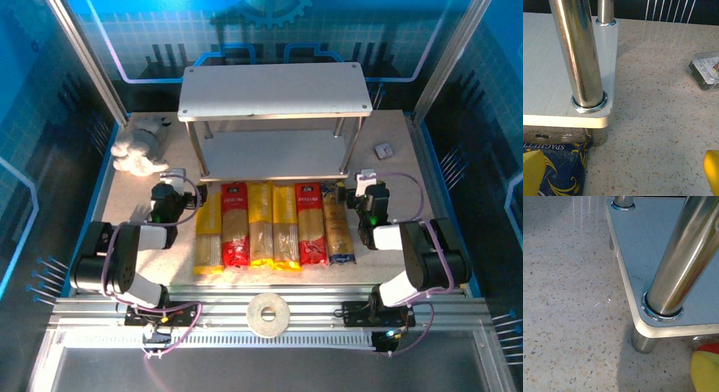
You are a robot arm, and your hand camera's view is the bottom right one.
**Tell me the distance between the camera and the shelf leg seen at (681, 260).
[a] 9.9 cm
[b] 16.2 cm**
a

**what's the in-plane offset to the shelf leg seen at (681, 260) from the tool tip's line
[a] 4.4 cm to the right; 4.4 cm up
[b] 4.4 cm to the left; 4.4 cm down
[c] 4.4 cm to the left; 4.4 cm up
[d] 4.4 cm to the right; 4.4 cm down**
a

